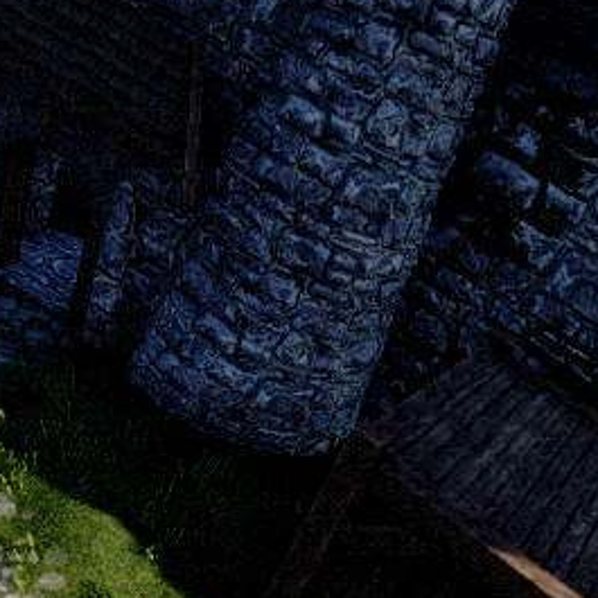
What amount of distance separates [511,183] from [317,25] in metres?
3.69

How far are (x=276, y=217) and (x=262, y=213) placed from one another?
0.22 m

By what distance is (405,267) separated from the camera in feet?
35.0

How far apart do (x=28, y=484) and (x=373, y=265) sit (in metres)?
5.41

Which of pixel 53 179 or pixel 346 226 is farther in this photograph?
pixel 53 179

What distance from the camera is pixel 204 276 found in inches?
439

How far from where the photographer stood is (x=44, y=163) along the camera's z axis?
1459 centimetres

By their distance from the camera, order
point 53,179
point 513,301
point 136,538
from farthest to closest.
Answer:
point 53,179, point 513,301, point 136,538

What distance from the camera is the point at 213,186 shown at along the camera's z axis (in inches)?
437

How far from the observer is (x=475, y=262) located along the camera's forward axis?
11.6 meters

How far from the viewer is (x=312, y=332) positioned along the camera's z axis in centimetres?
1042

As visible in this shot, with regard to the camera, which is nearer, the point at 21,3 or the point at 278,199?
the point at 278,199

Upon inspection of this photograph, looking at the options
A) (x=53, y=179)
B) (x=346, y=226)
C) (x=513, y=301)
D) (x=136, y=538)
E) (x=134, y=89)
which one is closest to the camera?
(x=136, y=538)

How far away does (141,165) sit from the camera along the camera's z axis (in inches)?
456

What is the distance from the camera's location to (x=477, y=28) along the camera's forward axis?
9.19 m

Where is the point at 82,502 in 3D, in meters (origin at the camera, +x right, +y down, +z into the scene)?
(-2.74, 2.61, 9.01)

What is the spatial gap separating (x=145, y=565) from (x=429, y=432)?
394 centimetres

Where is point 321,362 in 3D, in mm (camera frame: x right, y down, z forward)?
(347, 985, 10677)

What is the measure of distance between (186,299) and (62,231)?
5611mm

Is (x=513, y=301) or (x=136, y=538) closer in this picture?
(x=136, y=538)

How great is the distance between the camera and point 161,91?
10.4 meters

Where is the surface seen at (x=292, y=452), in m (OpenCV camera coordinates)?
(-0.10, 2.47, 11.24)

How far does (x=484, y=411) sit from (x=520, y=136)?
450cm
